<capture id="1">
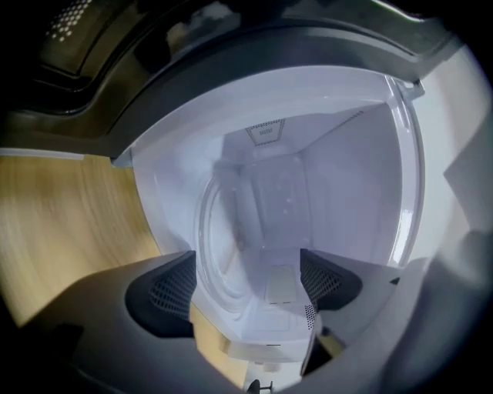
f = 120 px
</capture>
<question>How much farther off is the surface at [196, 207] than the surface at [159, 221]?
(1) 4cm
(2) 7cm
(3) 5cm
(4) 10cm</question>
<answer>(1)</answer>
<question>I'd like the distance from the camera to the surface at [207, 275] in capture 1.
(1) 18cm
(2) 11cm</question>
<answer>(2)</answer>
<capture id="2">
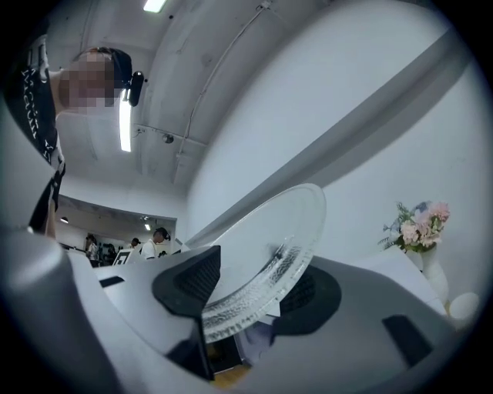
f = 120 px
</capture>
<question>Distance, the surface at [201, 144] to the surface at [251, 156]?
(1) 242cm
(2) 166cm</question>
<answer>(2)</answer>
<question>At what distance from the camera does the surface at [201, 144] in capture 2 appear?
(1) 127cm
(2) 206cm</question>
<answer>(2)</answer>
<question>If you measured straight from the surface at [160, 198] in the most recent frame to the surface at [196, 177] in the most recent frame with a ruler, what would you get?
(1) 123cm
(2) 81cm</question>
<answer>(1)</answer>
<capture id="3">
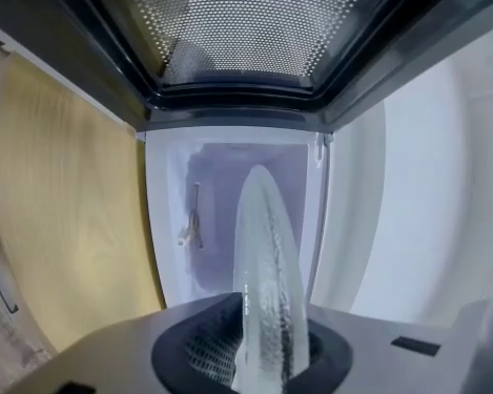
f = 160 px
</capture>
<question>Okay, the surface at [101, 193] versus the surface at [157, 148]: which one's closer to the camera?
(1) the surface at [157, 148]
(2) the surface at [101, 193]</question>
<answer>(2)</answer>
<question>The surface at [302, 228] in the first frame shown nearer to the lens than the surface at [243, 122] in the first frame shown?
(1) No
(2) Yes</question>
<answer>(1)</answer>
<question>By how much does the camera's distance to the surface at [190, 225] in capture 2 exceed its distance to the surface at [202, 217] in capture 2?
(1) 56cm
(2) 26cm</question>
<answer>(1)</answer>
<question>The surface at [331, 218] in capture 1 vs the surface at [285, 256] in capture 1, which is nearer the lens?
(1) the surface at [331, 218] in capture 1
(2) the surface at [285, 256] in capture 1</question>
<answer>(1)</answer>
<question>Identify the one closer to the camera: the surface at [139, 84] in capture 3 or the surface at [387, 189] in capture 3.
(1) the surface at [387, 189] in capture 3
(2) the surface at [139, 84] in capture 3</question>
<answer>(2)</answer>
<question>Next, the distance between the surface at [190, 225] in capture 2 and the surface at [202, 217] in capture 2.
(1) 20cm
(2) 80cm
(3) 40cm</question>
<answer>(2)</answer>
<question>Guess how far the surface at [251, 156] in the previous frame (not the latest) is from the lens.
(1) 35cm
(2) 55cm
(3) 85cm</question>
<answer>(3)</answer>
